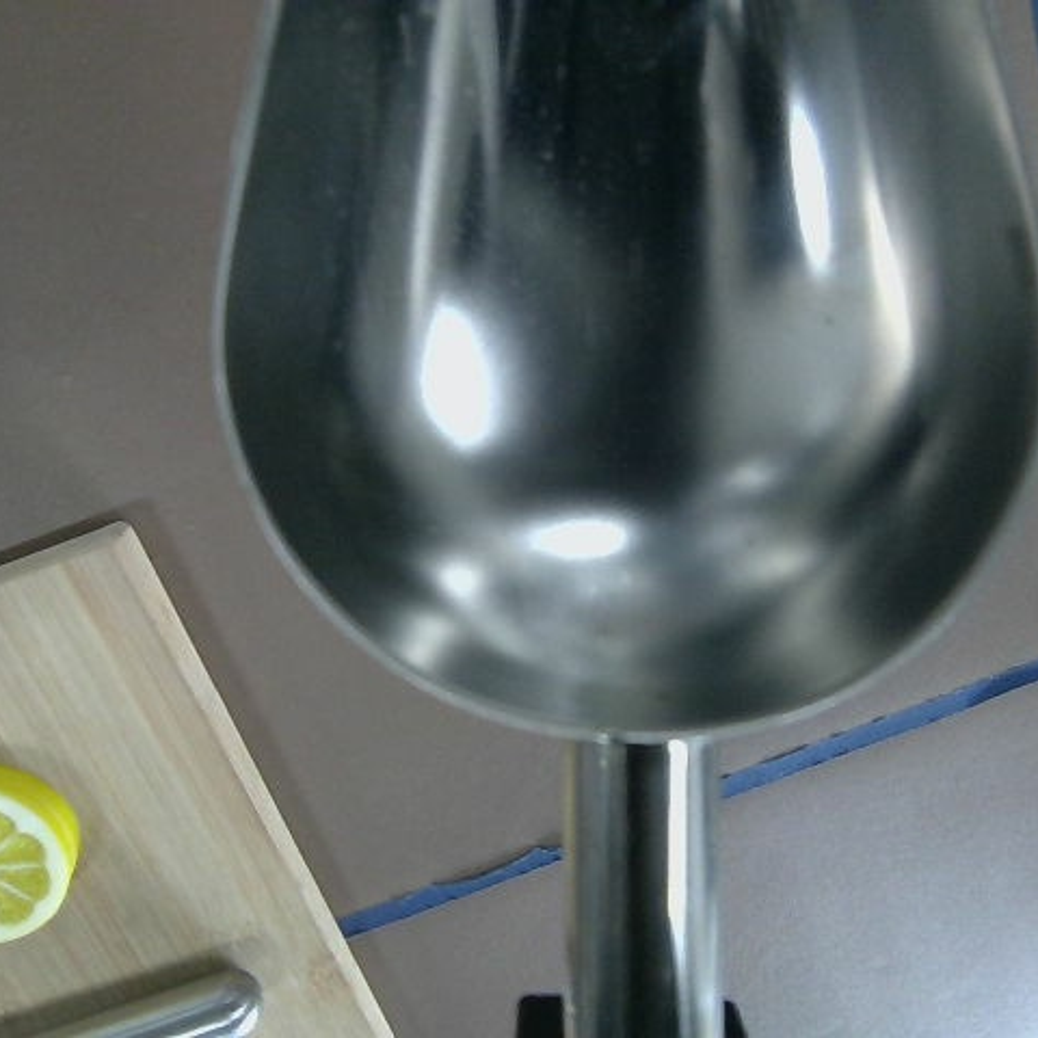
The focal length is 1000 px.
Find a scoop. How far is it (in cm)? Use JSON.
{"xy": [634, 314], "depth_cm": 12.0}
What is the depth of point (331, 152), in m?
0.120
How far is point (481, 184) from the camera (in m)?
0.119
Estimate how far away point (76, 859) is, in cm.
34.5
